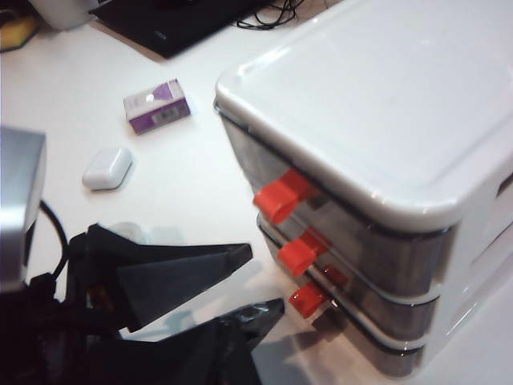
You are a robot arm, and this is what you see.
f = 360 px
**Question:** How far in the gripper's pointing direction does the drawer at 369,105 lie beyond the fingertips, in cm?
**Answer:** 8.2 cm

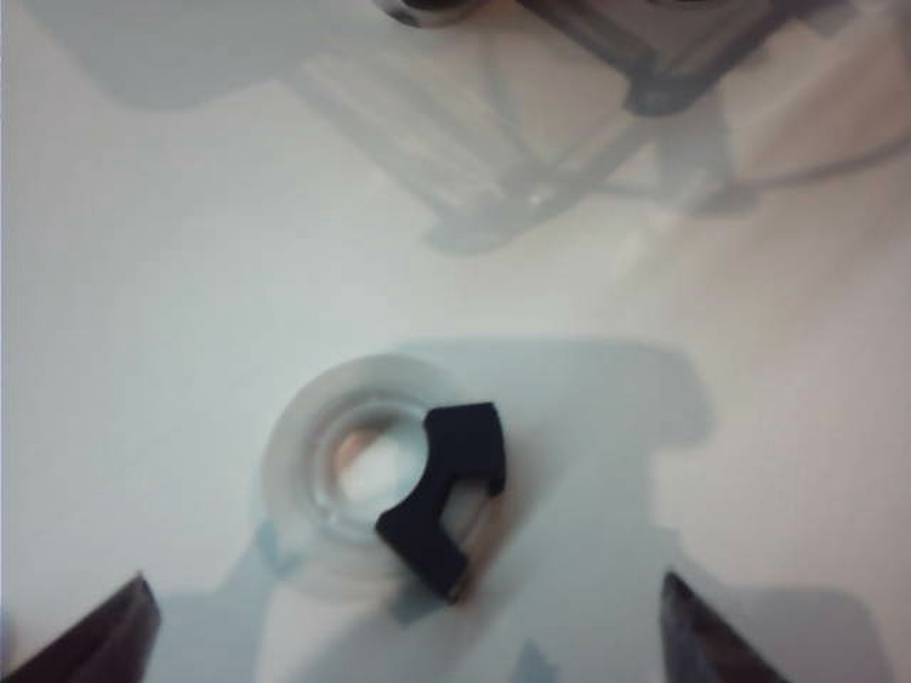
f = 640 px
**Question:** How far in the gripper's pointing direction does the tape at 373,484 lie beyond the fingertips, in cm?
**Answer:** 5.1 cm

